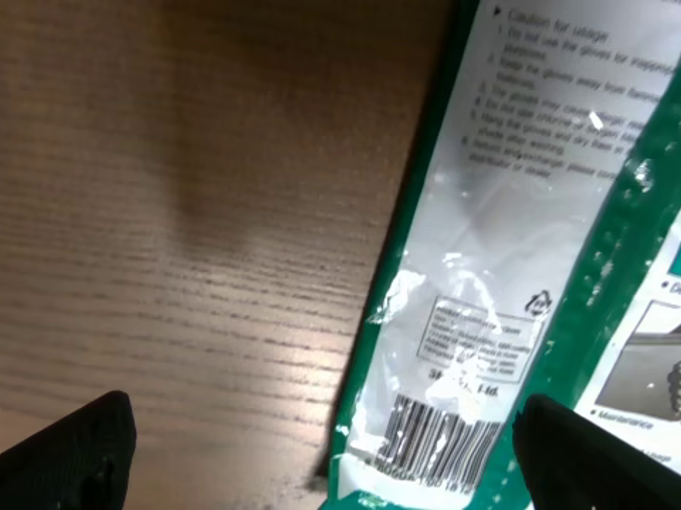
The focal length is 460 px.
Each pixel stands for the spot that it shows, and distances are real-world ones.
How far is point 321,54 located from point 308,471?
140 mm

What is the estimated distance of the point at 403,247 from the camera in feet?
0.441

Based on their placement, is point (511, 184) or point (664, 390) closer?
point (511, 184)

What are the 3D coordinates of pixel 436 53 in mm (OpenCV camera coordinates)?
(25, -53, 122)

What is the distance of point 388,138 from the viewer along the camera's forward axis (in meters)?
0.129

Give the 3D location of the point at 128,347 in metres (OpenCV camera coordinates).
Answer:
(-0.070, 0.031, 0.148)

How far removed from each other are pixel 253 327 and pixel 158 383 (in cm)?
3.9

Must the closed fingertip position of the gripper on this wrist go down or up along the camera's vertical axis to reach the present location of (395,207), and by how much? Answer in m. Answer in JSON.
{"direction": "up", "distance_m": 0.048}

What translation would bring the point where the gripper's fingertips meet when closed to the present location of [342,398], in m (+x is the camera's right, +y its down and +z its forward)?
(0.005, 0.014, 0.059)

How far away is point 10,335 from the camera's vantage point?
0.473ft

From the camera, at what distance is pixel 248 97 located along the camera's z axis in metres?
0.124

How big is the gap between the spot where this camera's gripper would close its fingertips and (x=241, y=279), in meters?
0.059

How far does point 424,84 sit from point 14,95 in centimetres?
11.1

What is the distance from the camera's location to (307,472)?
0.168 meters

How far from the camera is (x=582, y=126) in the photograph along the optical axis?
12.1 cm

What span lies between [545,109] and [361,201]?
54 mm

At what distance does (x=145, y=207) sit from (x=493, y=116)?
0.327ft

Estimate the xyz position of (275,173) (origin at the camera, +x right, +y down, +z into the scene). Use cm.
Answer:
(-1.9, -2.3, 13.1)

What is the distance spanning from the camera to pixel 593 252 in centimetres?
13.2

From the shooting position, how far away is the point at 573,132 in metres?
0.121

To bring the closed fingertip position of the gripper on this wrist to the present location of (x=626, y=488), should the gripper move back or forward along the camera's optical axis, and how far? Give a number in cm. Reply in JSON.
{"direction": "back", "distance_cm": 3.3}

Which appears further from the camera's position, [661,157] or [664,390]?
[664,390]

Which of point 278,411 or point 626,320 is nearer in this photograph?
point 626,320

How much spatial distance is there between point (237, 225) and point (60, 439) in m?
0.076

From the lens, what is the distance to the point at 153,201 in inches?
5.19
